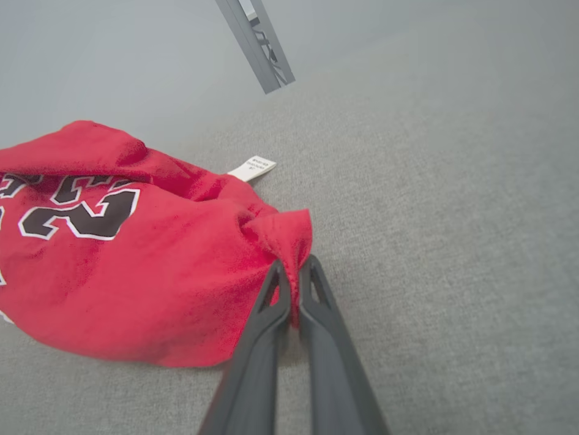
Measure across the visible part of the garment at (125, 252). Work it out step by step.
Real size ≈ 13.4 cm
Edge pixels: (91, 356), (159, 152)
Size in the image = √((159 - 91)² + (356 - 152)²) = 215 px
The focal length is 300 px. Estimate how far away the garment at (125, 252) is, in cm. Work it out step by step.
Depth = focal length · real size / size in the image = 300 · 13.4 / 215 = 18.7 cm
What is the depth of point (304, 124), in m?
0.276
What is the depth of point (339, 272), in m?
0.147
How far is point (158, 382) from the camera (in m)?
0.149
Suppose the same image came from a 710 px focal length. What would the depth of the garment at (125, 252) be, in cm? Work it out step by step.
Depth = focal length · real size / size in the image = 710 · 13.4 / 215 = 44.3 cm
